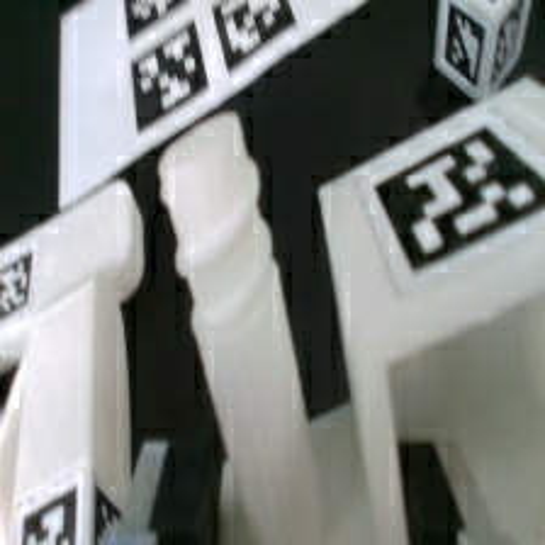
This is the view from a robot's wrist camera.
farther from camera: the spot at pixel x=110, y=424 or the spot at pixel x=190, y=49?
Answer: That's the spot at pixel x=190, y=49.
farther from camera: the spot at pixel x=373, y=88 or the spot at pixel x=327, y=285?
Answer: That's the spot at pixel x=373, y=88.
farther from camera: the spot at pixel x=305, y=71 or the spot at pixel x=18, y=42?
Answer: That's the spot at pixel x=18, y=42.
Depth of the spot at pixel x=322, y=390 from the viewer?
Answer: I'd estimate 16.1 cm.
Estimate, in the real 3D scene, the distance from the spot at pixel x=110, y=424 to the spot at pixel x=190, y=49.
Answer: Straight line: 16.1 cm.
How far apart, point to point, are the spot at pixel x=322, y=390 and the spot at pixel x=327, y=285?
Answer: Roughly 3.0 cm in a straight line.
